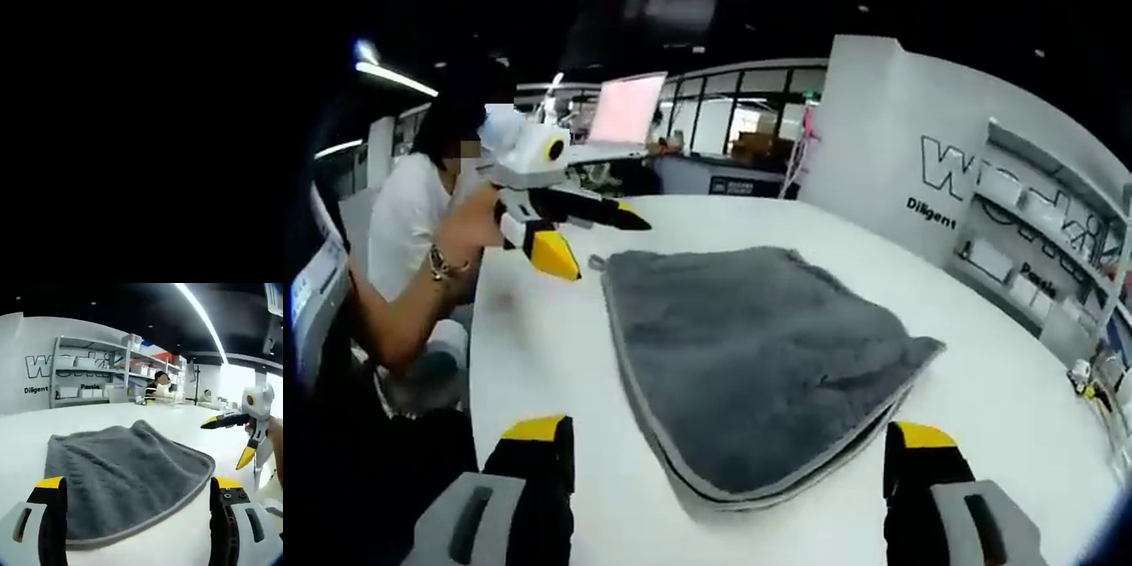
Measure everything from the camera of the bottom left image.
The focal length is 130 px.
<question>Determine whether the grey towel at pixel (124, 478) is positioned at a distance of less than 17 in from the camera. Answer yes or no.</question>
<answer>yes</answer>
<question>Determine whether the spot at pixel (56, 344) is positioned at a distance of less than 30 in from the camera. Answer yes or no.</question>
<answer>no</answer>
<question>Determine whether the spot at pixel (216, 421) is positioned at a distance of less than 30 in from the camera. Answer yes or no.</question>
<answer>yes</answer>
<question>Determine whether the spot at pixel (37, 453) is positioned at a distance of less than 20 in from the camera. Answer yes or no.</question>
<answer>yes</answer>
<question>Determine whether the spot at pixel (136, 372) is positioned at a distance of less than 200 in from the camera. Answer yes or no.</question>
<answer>yes</answer>
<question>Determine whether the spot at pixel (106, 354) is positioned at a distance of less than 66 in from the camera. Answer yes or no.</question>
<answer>no</answer>
